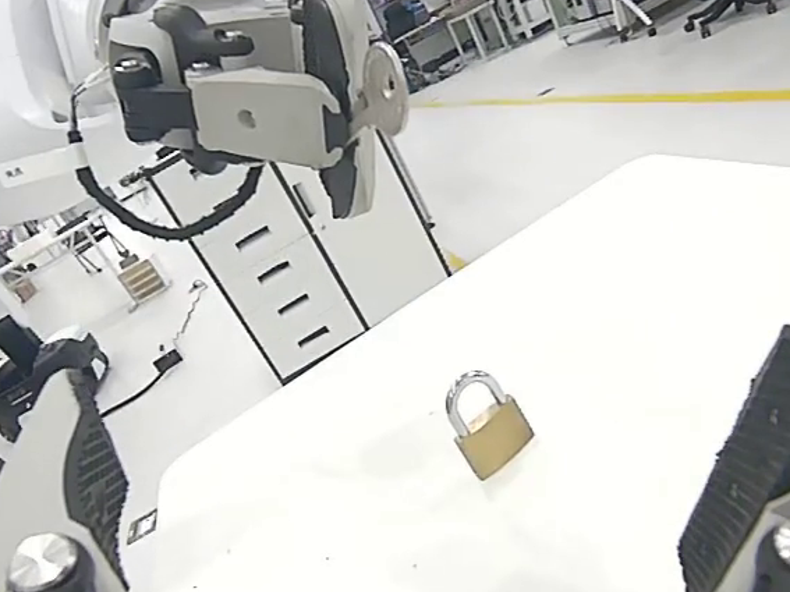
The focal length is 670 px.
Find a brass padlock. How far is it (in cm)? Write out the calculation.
Pixel: (498, 432)
Opposite edges: (456, 439), (515, 400)
Size in pixels = √((515 - 456)² + (439 - 400)²) = 71 px
True size ≈ 4.3 cm
Distance = focal length × true size / size in pixels = 670 × 4.3 / 71 = 40.6 cm
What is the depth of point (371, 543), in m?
0.408
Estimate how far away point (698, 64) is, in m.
3.592
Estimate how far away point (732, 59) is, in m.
3.391
